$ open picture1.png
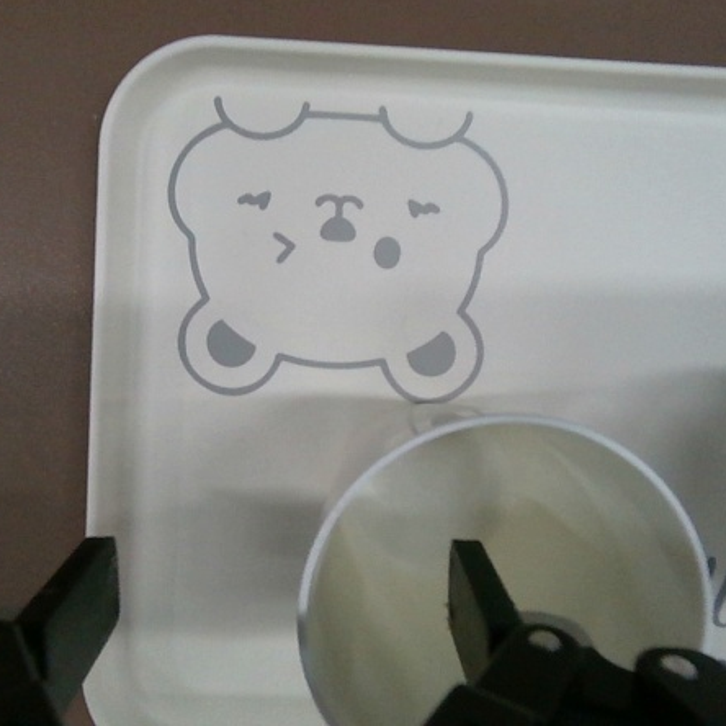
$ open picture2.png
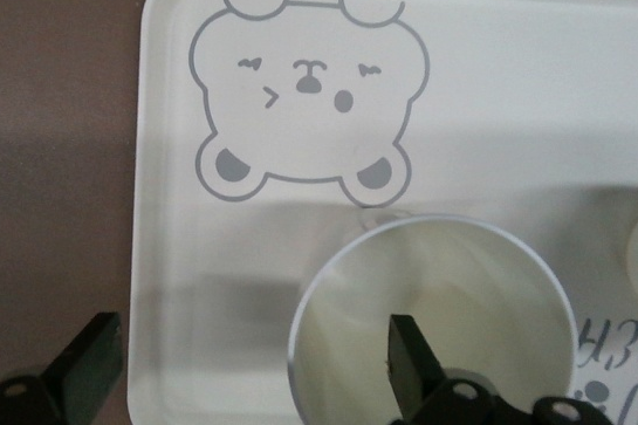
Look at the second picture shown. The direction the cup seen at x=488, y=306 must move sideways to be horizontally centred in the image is left.
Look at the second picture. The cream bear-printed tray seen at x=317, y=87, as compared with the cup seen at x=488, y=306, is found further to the left in the image.
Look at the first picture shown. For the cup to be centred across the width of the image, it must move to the left.
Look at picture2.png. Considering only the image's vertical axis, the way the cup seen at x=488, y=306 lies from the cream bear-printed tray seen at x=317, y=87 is down.
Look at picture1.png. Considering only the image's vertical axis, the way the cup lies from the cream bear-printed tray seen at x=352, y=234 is down.
